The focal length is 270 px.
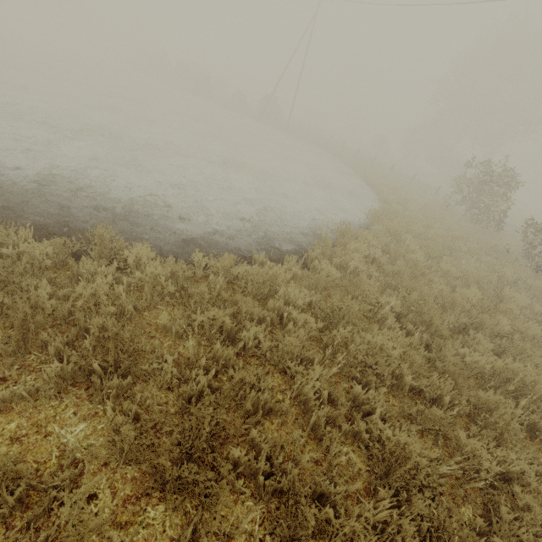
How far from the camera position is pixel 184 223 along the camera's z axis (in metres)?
6.23

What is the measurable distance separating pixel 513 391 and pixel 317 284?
3611 mm

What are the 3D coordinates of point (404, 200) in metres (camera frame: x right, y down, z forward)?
(6.71, -3.56, 13.62)

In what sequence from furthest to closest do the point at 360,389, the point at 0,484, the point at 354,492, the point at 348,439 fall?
the point at 360,389 > the point at 348,439 > the point at 354,492 > the point at 0,484

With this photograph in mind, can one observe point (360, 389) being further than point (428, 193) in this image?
No

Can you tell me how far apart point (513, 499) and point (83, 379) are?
474 centimetres

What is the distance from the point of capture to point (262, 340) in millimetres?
3459

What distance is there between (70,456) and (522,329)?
26.4 feet

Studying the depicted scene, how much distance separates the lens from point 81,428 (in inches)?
95.3

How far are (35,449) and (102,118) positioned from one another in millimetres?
14307

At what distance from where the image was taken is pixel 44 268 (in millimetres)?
3514

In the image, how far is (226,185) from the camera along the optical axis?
32.0ft

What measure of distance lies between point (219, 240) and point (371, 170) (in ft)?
63.4

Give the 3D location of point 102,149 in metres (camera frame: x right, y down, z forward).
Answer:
(-5.51, -3.96, 8.84)

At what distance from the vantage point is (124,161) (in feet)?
28.0

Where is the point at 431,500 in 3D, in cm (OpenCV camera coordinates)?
(150, 214, 253)

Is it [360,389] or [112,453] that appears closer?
[112,453]

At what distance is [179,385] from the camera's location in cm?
298

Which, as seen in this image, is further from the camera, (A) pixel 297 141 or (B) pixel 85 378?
(A) pixel 297 141

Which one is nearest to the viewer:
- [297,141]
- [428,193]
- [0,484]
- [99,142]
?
[0,484]

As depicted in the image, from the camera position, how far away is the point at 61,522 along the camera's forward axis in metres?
1.93
